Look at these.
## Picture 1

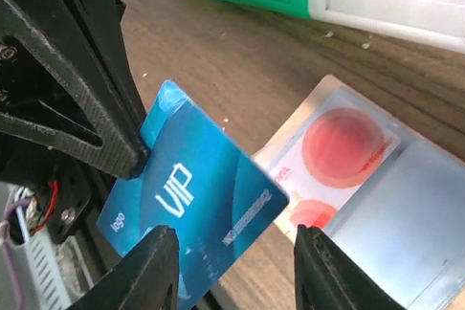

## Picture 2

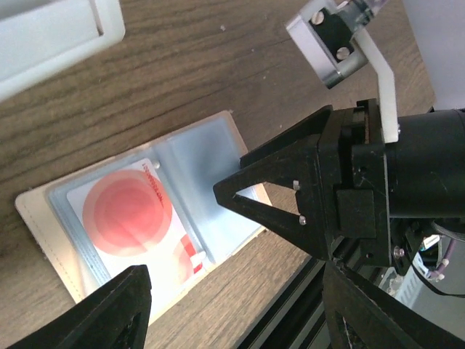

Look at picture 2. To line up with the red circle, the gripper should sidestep left.
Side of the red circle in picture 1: right.
